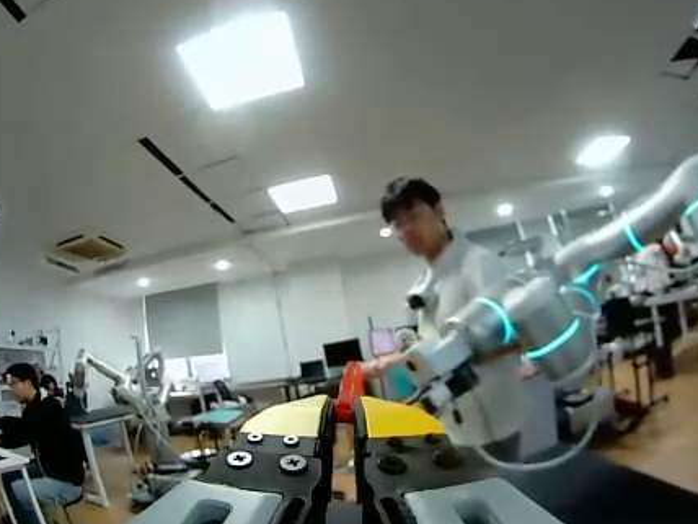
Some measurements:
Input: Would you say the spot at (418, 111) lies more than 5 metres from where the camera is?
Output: nope
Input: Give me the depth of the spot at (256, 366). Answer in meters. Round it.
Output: 5.0 metres
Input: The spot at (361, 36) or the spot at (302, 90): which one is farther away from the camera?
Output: the spot at (302, 90)
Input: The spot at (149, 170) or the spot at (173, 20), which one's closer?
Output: the spot at (173, 20)
